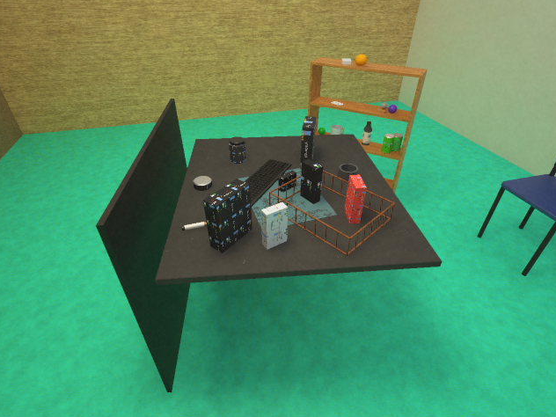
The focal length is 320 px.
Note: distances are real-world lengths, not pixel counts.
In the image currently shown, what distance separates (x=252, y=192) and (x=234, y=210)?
336mm

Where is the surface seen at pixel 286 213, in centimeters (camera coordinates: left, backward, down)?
(-3.0, -111.5, 1.6)

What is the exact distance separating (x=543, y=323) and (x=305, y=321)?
4.295ft

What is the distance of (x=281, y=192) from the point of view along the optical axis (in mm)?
1463

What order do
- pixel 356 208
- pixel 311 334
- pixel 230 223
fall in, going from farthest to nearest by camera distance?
pixel 311 334 → pixel 356 208 → pixel 230 223

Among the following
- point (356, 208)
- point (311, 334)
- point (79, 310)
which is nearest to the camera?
point (356, 208)

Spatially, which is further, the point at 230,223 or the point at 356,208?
the point at 356,208

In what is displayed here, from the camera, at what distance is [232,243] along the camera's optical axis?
117.1 cm

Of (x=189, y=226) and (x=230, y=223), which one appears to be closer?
(x=230, y=223)

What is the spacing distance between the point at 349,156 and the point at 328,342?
1.001 metres

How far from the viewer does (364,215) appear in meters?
1.326

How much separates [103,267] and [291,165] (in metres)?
1.422

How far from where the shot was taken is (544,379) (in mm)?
1514

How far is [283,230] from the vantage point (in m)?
1.155

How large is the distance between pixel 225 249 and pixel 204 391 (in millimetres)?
778

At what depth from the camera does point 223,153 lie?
1.782 m

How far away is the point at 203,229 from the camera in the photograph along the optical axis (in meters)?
1.250

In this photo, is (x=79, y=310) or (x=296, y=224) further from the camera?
(x=79, y=310)

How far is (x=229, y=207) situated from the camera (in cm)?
107.7

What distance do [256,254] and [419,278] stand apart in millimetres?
1341

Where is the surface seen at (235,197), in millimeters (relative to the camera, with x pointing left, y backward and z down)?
(145, -1087, -38)

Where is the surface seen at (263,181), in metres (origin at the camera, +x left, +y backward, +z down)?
(0.068, -1.507, -0.127)

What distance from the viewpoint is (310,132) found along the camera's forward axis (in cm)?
156.1
